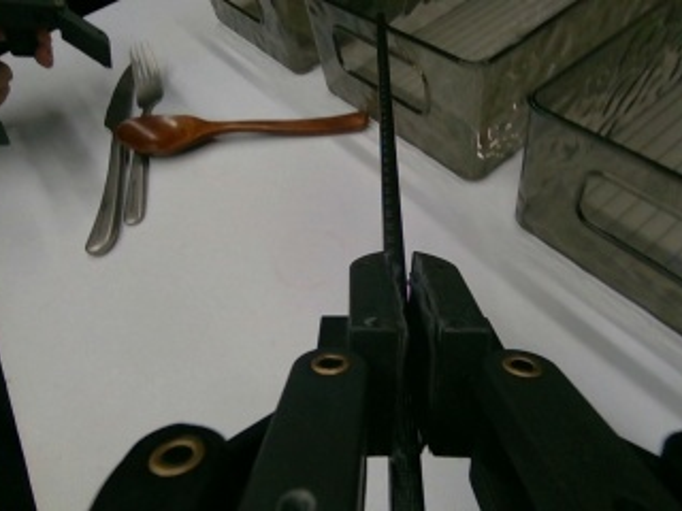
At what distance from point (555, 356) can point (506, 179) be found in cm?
10.7

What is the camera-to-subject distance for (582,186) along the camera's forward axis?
188 mm

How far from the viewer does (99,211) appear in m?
0.313

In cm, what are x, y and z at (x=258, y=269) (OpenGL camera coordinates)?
(-4.6, -0.8, -26.1)

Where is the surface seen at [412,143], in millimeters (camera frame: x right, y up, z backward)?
(45, 70, -290)

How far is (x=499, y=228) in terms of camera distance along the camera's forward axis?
0.242 meters

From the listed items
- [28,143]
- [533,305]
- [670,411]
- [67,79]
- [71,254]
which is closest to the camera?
[670,411]

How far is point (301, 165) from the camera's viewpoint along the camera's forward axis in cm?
30.4

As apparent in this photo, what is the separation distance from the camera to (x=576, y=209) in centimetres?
19.9

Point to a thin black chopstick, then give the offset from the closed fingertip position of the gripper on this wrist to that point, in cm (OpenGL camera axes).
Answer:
(388, 137), offset (0.6, 4.9, -5.4)

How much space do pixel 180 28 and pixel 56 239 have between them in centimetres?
26.2

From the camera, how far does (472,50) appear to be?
339mm

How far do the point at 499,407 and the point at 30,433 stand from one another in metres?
0.253

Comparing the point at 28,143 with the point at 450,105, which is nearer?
the point at 450,105

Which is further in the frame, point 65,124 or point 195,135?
point 65,124

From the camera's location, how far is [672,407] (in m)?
0.177

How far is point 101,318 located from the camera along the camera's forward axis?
0.266 meters

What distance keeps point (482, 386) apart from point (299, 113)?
0.301m
